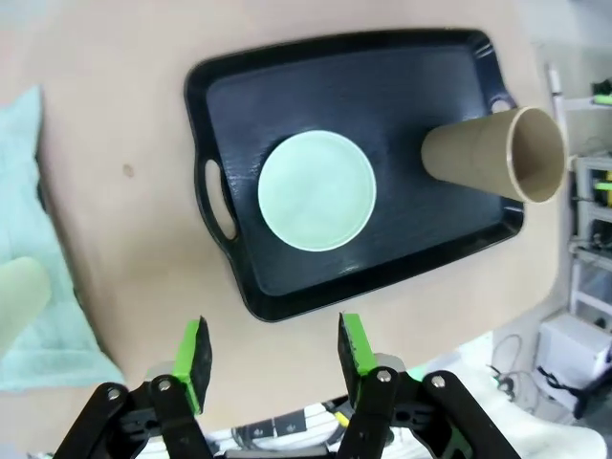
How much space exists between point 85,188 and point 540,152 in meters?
0.476

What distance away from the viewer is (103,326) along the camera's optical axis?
0.366 m

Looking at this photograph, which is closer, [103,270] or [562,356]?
[103,270]

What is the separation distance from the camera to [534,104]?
1.377 ft

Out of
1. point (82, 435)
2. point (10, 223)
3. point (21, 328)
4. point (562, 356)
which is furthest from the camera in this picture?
point (562, 356)

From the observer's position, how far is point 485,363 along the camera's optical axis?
0.649 meters

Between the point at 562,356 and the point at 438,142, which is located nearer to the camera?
the point at 438,142

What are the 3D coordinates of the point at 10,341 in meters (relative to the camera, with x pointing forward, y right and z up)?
(0.230, -0.265, -0.096)

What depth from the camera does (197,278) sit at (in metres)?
0.377

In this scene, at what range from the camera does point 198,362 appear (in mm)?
120

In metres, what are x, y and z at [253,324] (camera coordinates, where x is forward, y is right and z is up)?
(0.401, -0.053, -0.104)

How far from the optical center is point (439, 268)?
0.437 metres

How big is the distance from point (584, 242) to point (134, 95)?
91.28 inches

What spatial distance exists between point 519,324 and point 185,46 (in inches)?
82.88

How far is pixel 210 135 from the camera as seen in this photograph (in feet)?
1.121

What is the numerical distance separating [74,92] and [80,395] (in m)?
0.388

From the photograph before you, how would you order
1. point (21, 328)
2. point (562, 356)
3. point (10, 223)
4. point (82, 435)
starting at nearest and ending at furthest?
point (82, 435) < point (21, 328) < point (10, 223) < point (562, 356)

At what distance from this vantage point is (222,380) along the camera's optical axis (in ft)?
1.339

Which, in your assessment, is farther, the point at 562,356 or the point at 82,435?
the point at 562,356

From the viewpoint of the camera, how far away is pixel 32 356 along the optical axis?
0.338 m

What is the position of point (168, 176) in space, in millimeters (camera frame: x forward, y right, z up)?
(349, -138, 65)

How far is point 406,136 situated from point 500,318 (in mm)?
331

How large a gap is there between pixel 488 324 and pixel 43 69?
705 mm
